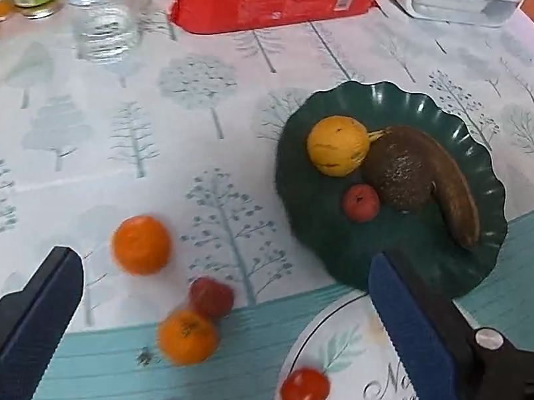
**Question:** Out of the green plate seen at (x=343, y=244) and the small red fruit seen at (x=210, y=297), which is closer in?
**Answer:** the small red fruit

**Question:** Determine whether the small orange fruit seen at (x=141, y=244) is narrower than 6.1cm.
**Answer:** yes

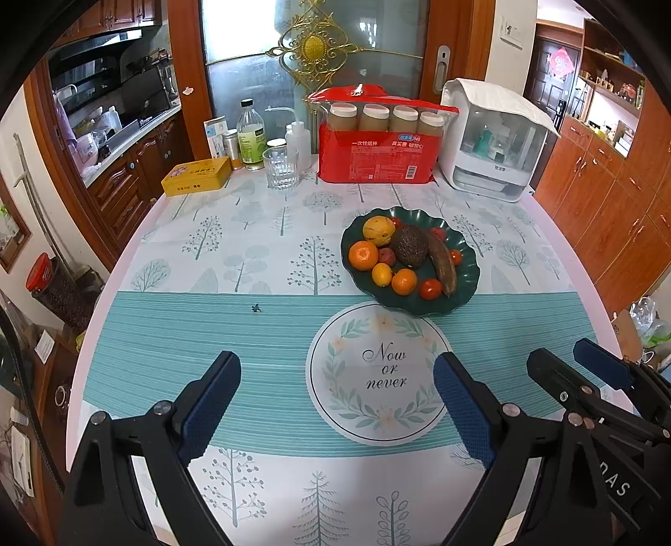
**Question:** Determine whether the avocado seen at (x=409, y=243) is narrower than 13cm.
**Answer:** yes

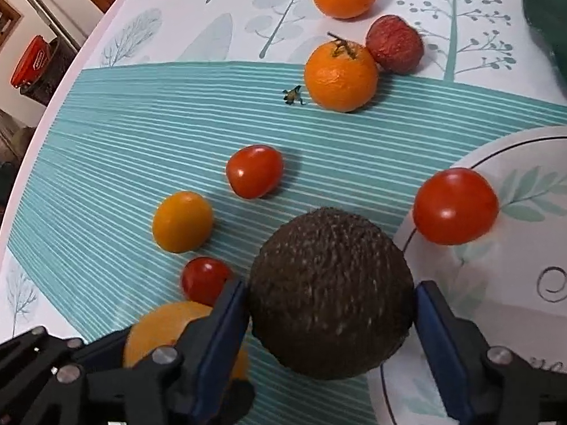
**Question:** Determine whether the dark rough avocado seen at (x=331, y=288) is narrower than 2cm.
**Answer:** no

